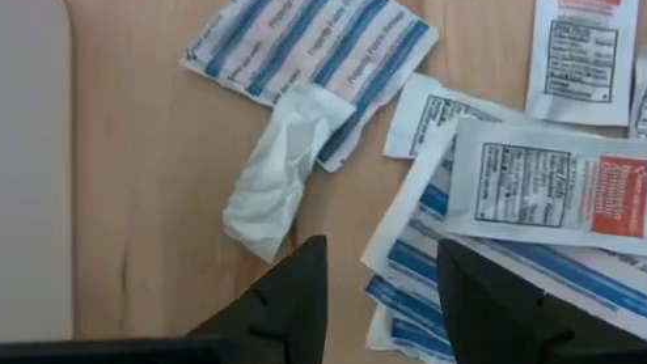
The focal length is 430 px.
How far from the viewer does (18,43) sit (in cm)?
12.2

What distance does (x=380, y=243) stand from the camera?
129mm

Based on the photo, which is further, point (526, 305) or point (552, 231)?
point (552, 231)

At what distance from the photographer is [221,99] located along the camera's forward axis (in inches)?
5.61

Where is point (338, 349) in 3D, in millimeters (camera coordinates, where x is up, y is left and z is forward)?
(-52, -5, 132)

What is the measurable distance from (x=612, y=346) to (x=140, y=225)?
0.430ft

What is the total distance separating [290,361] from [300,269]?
0.023m

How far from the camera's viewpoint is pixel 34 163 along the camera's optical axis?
0.127 meters

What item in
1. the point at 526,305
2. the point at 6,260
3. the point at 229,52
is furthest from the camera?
the point at 229,52

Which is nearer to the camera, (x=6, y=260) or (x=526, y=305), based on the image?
(x=526, y=305)

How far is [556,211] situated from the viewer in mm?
124

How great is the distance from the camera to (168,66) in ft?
0.476

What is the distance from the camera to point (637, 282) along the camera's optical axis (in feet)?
0.388

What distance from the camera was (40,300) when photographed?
0.127 metres

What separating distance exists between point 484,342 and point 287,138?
0.085 m

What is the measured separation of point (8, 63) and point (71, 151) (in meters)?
0.035

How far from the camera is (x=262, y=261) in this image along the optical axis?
13.7 cm

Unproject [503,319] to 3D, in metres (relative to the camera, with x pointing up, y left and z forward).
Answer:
(-0.023, -0.030, 0.069)

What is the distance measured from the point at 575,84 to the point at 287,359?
123 millimetres

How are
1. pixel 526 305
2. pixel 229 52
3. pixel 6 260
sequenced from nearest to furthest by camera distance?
pixel 526 305 < pixel 6 260 < pixel 229 52

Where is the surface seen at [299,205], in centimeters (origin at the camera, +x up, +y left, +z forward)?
(-0.7, 0.8, 13.6)

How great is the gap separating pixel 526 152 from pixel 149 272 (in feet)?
0.412

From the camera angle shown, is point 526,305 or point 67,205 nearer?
point 526,305
